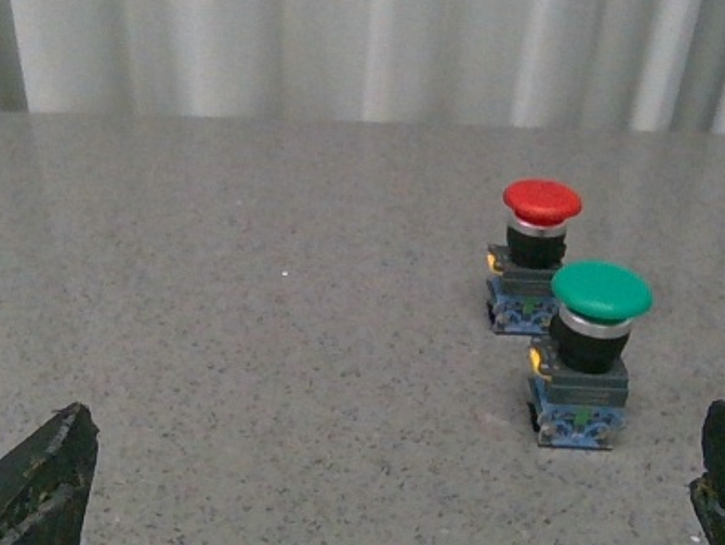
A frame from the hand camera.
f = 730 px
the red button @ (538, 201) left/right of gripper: right
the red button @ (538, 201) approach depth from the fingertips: 24.2 cm
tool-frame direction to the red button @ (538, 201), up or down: down
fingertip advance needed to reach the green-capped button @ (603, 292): 15.0 cm
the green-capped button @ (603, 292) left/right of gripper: right
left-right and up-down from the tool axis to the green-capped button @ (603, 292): 9.6 cm right; 7.5 cm down
